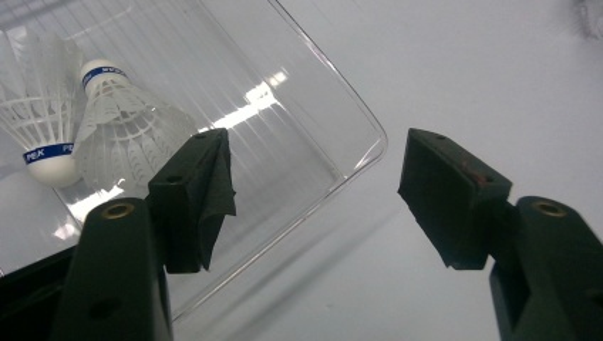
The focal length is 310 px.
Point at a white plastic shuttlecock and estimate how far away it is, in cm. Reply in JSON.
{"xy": [39, 88], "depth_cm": 16.1}
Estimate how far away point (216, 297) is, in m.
0.187
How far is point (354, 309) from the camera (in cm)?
19.8
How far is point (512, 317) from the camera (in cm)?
6.5
